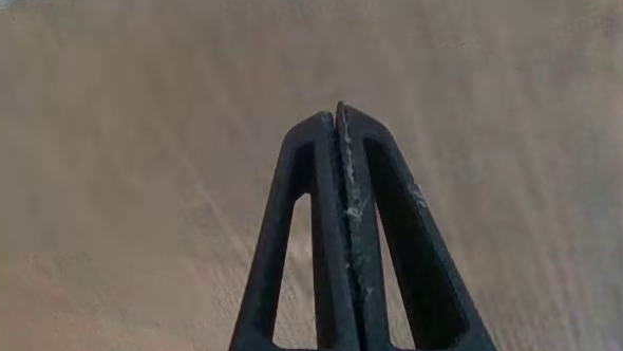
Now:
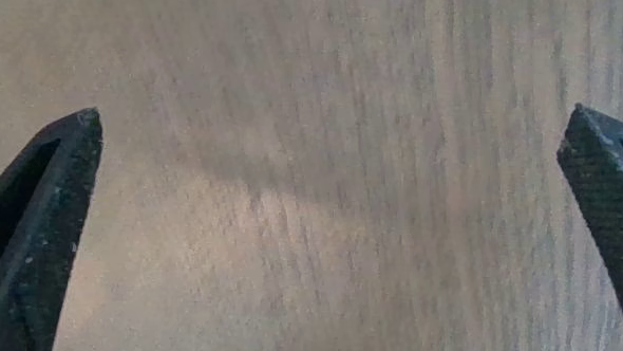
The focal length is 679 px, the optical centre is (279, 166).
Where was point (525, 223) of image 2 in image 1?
[531, 298]
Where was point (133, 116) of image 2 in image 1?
[199, 236]
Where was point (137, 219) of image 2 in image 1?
[216, 314]
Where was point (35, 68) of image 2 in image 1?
[115, 204]
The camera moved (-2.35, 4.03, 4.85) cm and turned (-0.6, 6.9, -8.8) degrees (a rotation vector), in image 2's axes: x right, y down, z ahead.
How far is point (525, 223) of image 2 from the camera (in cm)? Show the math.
Same point in image 1: (531, 298)
Lens distortion: small
With the camera's turn undone = (531, 298) rotated by (0.6, -6.9, 8.8) degrees = (420, 316)
Shift in x = 420 - 525 = -105 px
Pixels from centre = 420 - 279 = 141 px
Depth = (focal length · move right - pixels from centre · move ahead) / shift = (679 · (-2.35) - 141 · 4.85) / (-105) = (-1595.65 - 683.85) / (-105) = -2279.5 / (-105) = 21.7 cm
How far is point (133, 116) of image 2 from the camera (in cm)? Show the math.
Same point in image 1: (199, 236)
Lens distortion: small
With the camera's turn undone = (199, 236) rotated by (0.6, -6.9, 8.8) degrees = (105, 211)
Shift in y = 211 - 116 = 95 px
Pixels from centre = 211 - 166 = 45 px
Depth = (focal length · move down - pixels from centre · move ahead) / shift = (679 · 4.03 - 45 · 4.85) / 95 = (2736.37 - 218.25) / 95 = 2518.12 / 95 = 26.5 cm
